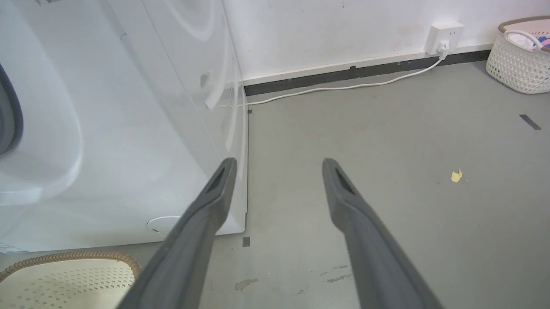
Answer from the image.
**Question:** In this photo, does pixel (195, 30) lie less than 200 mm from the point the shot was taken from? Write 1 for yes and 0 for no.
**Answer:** 0

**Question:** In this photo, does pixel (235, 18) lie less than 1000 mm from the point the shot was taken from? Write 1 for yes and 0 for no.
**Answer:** 1

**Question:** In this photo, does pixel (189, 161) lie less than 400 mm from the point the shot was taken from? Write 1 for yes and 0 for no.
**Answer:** 1

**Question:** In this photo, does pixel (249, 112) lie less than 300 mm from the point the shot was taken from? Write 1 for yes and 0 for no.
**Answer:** 0

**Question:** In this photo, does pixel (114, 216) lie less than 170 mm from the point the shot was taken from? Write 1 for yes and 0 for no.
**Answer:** 0

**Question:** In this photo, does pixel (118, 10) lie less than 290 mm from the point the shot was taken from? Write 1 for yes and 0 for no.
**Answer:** 1

